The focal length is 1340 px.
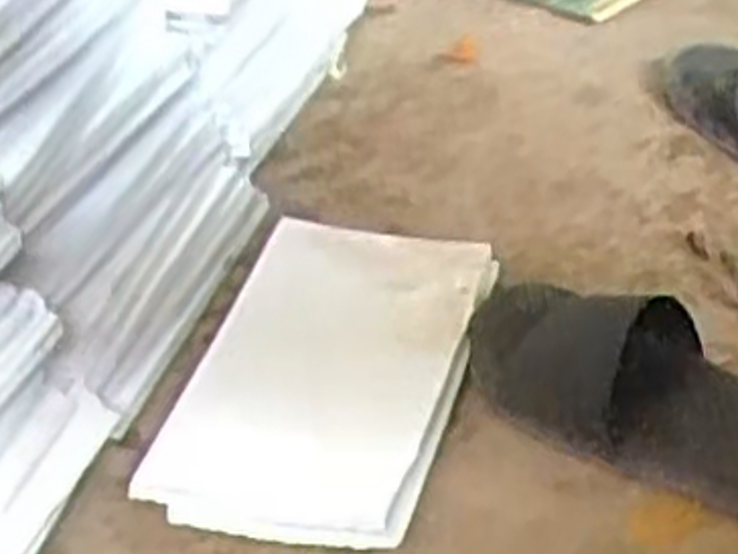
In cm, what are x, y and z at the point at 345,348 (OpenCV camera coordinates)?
(-1.5, 4.6, 86.7)

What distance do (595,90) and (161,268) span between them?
428 mm

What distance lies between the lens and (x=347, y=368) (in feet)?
2.78

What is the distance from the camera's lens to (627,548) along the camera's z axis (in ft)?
2.36

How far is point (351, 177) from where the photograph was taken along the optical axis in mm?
1111

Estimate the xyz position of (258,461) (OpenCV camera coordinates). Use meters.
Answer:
(-0.064, 0.108, 0.791)

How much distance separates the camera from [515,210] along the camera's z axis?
3.383 feet

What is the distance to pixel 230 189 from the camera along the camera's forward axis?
1.05 meters

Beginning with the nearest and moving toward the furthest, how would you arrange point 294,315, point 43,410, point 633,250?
1. point 43,410
2. point 294,315
3. point 633,250

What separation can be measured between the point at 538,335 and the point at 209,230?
318 mm

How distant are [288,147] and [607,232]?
0.30 m

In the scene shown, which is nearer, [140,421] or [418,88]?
[140,421]

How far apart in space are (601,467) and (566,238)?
272 millimetres

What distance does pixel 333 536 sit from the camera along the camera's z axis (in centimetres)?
76.1

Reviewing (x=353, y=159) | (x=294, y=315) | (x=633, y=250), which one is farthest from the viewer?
(x=353, y=159)

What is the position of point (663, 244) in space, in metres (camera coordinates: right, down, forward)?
(0.220, -0.025, 0.990)

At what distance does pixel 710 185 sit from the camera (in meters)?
1.05

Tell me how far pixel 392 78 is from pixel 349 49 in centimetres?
6.5

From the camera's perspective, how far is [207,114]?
3.331 ft

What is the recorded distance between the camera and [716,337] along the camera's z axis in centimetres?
88.4

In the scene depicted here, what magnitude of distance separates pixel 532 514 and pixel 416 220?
367mm

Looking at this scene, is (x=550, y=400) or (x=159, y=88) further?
(x=159, y=88)

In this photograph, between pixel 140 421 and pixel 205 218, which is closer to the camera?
pixel 140 421
